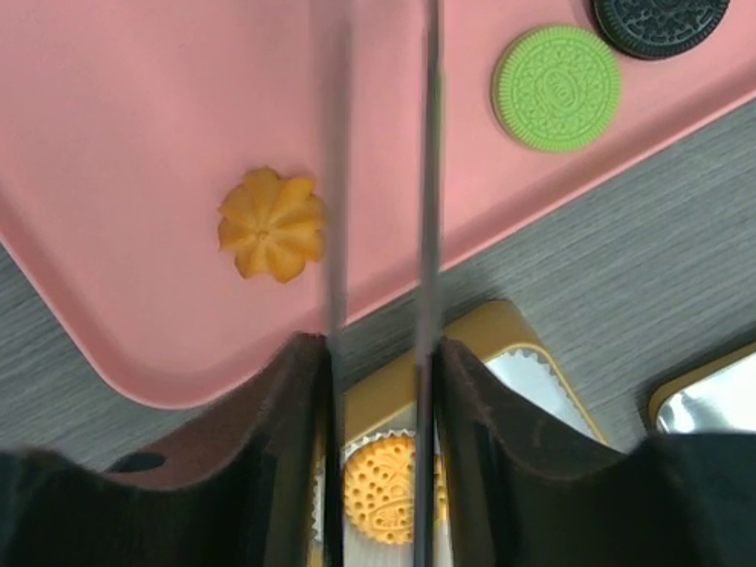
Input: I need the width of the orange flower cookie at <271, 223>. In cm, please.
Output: It's about 4 cm across.
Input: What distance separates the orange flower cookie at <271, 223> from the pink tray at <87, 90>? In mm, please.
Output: Roughly 84 mm in a straight line.
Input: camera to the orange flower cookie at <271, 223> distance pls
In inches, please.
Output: About 9 in from the camera.
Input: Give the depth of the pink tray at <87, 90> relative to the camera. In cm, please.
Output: Depth: 22 cm.
